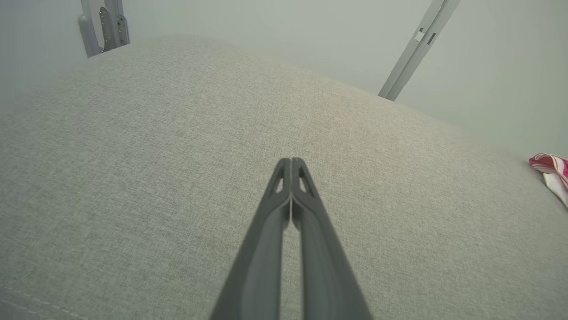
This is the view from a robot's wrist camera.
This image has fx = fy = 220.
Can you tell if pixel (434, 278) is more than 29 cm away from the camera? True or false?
False

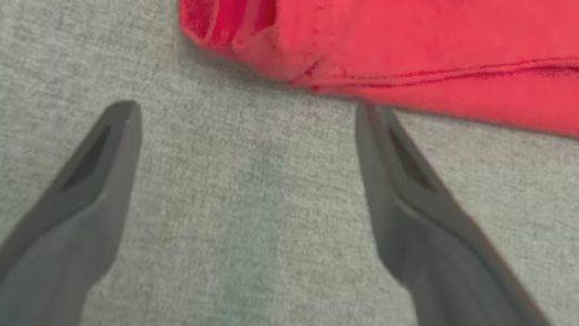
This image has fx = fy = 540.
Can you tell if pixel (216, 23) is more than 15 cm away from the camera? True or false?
False

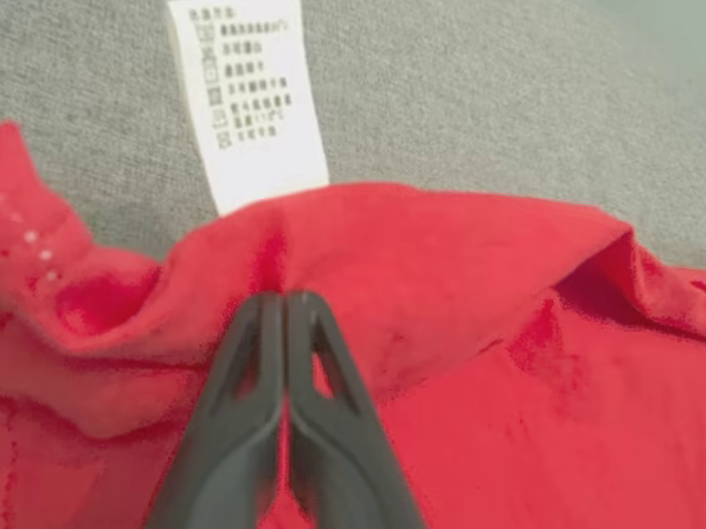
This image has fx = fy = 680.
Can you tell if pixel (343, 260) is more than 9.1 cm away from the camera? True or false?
True

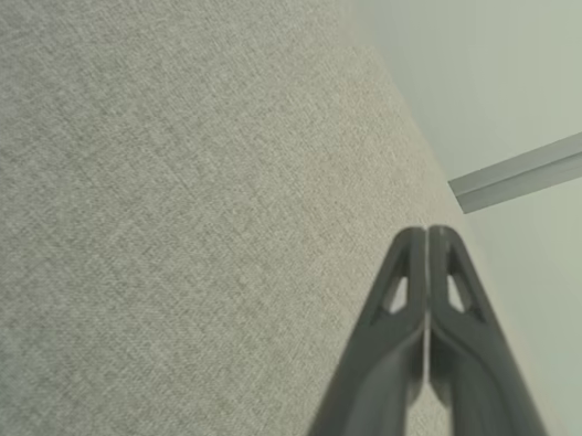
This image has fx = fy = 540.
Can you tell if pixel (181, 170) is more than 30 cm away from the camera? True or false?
False

